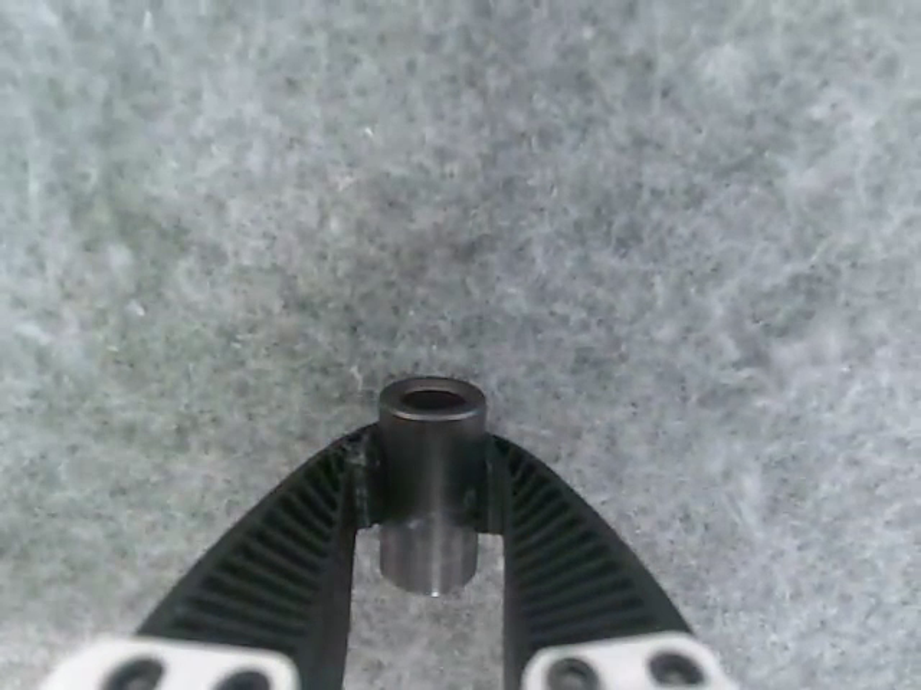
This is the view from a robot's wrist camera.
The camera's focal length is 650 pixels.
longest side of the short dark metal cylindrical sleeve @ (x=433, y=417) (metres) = 0.04
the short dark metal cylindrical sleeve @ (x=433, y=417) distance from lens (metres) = 0.11
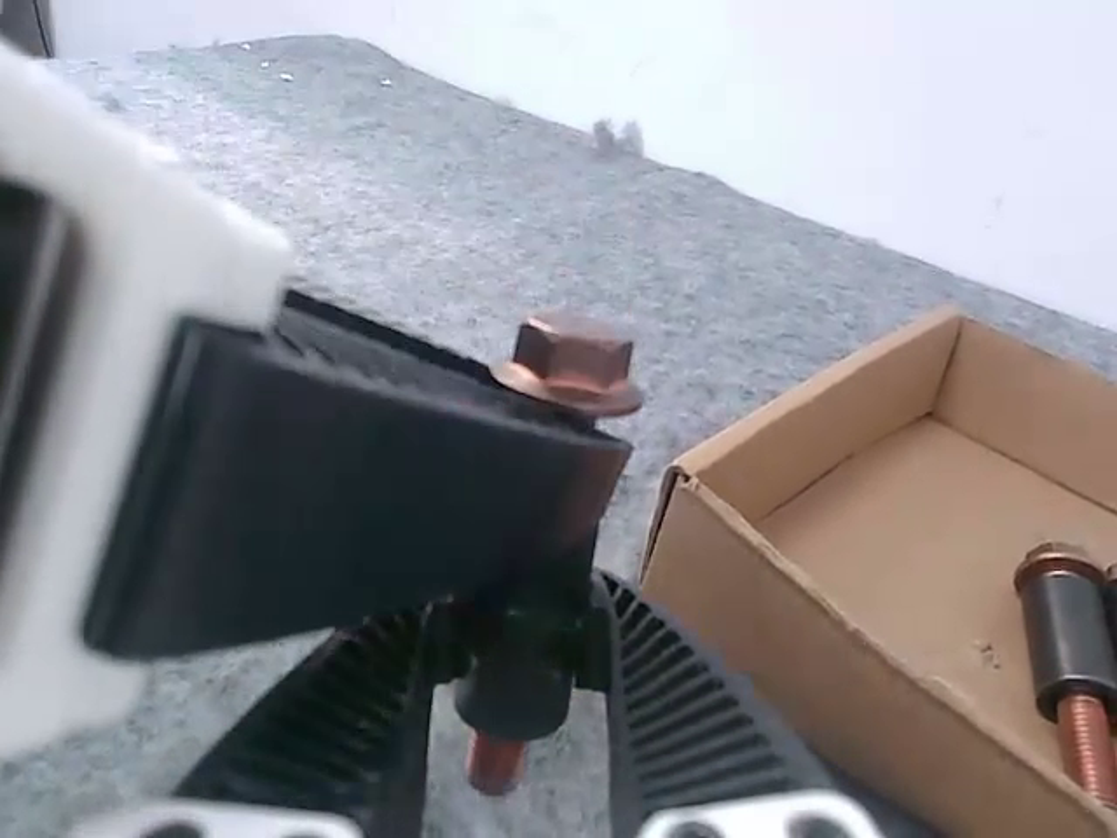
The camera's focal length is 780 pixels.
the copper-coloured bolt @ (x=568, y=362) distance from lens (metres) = 0.10
